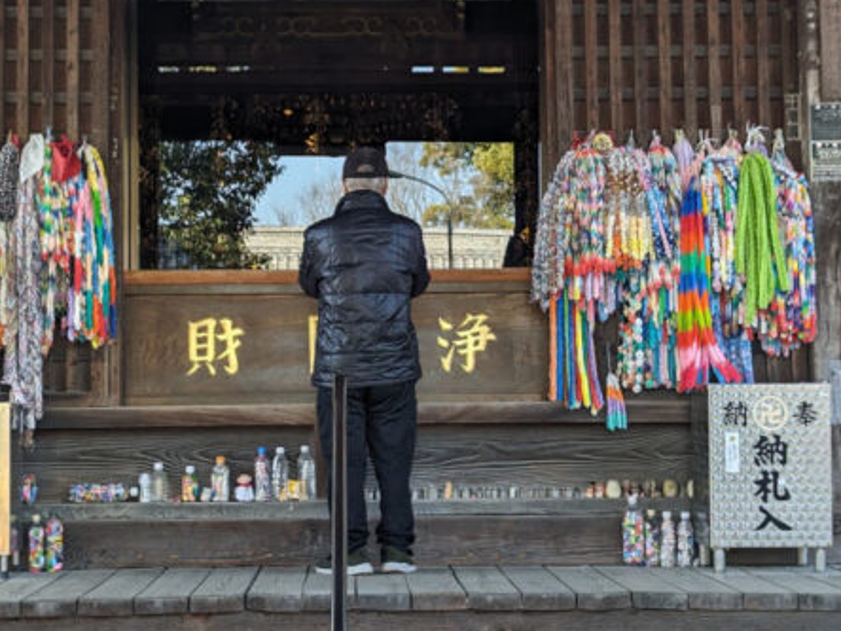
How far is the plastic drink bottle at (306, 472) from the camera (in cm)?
576.6
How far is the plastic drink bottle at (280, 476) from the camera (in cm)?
578.9
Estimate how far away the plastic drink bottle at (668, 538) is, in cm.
560.2
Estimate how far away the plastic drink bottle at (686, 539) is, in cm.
558.6
